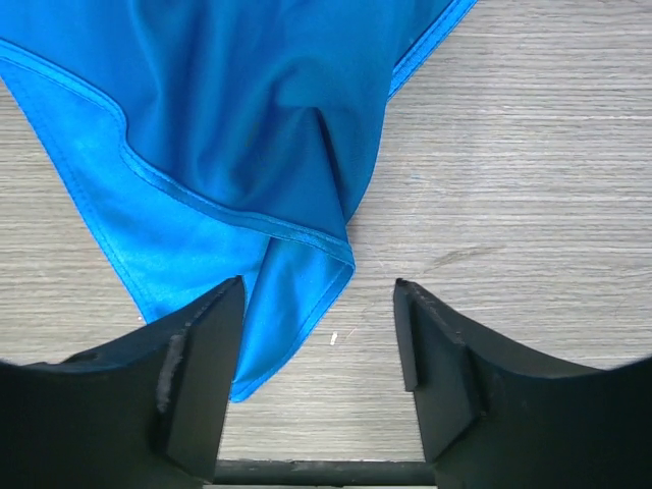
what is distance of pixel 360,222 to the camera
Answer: 20.6 cm.
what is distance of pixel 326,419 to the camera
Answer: 25.0 cm.
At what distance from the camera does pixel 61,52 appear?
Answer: 17.8 cm.
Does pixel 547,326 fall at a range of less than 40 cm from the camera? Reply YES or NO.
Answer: YES.
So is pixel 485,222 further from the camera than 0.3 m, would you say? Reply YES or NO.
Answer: NO.
